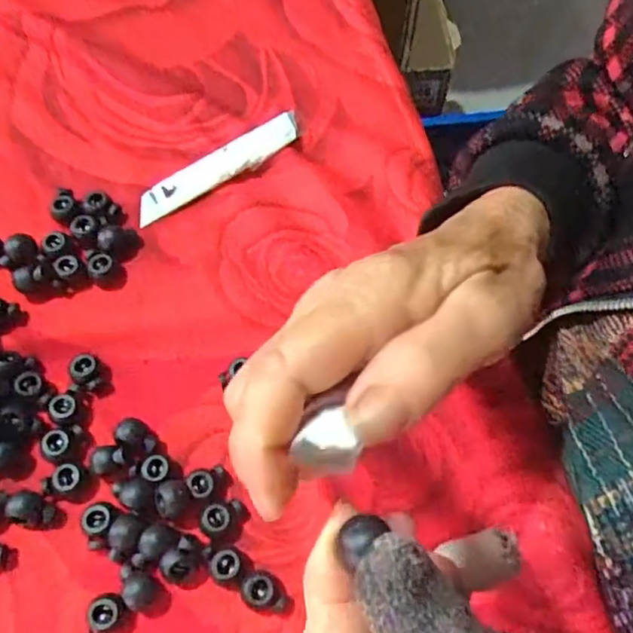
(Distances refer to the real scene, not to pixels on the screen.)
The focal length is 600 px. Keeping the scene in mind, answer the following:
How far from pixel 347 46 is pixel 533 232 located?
22.9 cm

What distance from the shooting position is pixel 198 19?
0.383m

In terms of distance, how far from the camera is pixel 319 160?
33.7 cm

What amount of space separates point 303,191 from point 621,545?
22.4cm

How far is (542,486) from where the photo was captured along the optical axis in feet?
0.853

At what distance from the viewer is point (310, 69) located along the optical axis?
37.1cm

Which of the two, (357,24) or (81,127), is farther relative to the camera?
(357,24)

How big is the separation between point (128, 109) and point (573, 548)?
324 mm

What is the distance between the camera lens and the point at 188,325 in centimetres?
30.0

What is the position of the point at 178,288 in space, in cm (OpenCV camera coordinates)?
(-7.1, -1.5, 30.6)

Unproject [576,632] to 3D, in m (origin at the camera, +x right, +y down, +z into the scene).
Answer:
(0.108, 0.131, 0.247)

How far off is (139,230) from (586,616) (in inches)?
10.84

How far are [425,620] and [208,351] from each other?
0.592ft

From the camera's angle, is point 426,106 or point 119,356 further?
point 426,106

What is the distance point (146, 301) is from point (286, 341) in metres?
0.160

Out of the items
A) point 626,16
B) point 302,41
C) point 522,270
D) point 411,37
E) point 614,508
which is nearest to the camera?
point 522,270

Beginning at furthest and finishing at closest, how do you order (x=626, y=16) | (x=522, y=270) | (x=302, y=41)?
(x=302, y=41) > (x=626, y=16) > (x=522, y=270)

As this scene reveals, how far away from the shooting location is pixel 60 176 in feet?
1.095

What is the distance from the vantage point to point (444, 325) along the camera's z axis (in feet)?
0.540

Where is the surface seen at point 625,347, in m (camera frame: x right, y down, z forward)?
(0.111, 0.011, 0.214)

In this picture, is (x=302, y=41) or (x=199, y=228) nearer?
(x=199, y=228)

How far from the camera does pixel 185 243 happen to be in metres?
0.315

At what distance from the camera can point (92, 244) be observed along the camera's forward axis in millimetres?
303
